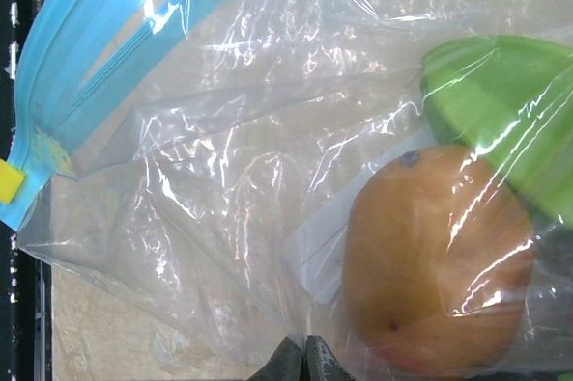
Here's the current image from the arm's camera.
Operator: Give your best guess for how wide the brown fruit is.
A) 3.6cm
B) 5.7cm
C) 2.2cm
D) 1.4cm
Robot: B
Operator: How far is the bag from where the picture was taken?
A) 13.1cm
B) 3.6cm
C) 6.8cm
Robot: A
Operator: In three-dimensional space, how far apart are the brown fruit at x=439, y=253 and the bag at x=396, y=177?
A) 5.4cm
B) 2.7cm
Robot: B
